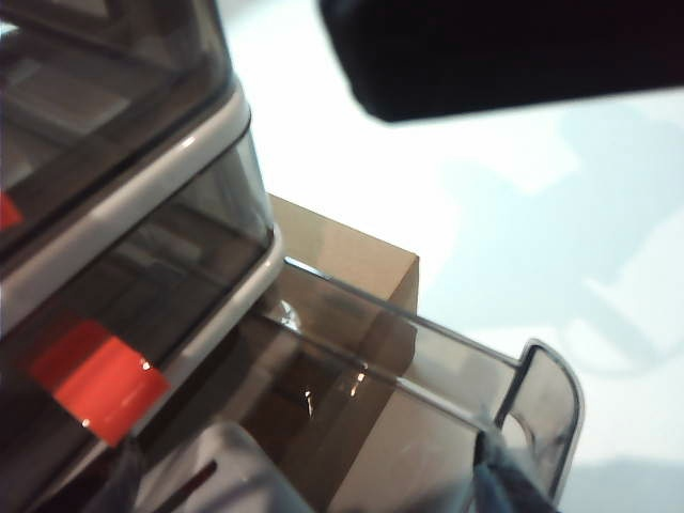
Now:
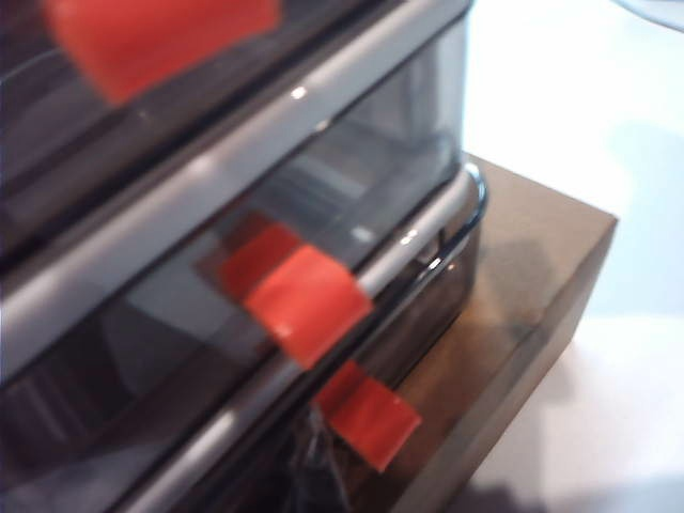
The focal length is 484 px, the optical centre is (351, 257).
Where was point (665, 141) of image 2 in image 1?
[480, 179]
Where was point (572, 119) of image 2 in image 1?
[407, 164]
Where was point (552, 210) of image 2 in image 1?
[368, 253]
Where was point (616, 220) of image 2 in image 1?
[418, 257]
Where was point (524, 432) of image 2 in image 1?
[376, 446]
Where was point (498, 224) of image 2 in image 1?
[325, 270]
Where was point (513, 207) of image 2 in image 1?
[337, 254]
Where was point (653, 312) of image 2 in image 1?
[475, 325]
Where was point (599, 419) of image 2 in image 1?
[436, 424]
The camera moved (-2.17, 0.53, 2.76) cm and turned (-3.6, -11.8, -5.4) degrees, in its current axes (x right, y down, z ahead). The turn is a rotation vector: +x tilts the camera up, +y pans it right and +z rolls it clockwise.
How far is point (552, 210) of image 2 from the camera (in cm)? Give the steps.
In image 1: (368, 253)
Lens distortion: small
Without the rotation = (368, 253) rotated by (3.6, 11.8, 5.4) degrees = (472, 228)
Parallax in x = 472 - 552 = -80 px
Pixels from centre = 472 - 351 = 121 px
Depth = (focal length * move right - pixels from centre * move ahead) / parallax = (484 * (-2.17) - 121 * 2.76) / (-80) = (-1050.28 - 333.96) / (-80) = -1384.24 / (-80) = 17.3 cm
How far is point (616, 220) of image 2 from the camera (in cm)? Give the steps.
In image 1: (418, 257)
Lens distortion: small
Without the rotation = (418, 257) rotated by (3.6, 11.8, 5.4) degrees = (525, 237)
Parallax in x = 525 - 616 = -91 px
Pixels from centre = 525 - 351 = 174 px
Depth = (focal length * move right - pixels from centre * move ahead) / parallax = (484 * (-2.17) - 174 * 2.76) / (-91) = (-1050.28 - 480.24) / (-91) = -1530.52 / (-91) = 16.8 cm
